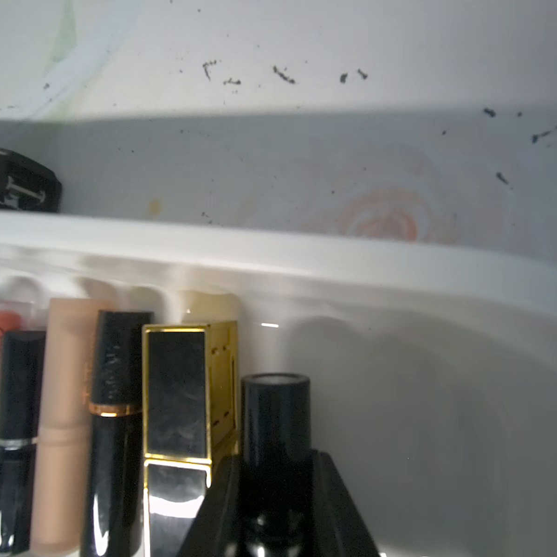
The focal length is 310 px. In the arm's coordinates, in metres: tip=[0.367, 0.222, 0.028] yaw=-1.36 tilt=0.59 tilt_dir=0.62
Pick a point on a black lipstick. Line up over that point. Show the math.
Black lipstick: at (275, 411)
Where the gripper would land: (269, 465)
Error right in the image ~ 0.006 m
Error up in the image ~ 0.020 m
Image right, in the arm's axes = (cos(yaw), sin(yaw)) = (cos(-1.36), sin(-1.36)) = (0.209, -0.978)
Image up, in the arm's axes = (-sin(yaw), cos(yaw)) = (0.978, 0.209)
Move = error right * image right + error up * image up = 0.006 * (0.209, -0.978) + 0.020 * (0.978, 0.209) = (0.021, -0.002) m
New position = tip + move = (0.367, 0.222) + (0.021, -0.002) = (0.388, 0.220) m
Length of the move = sqrt(0.021**2 + (-0.002)**2) = 0.021 m
Lined up before moving (within 0.02 m)? 0.021 >= 0.02, so no
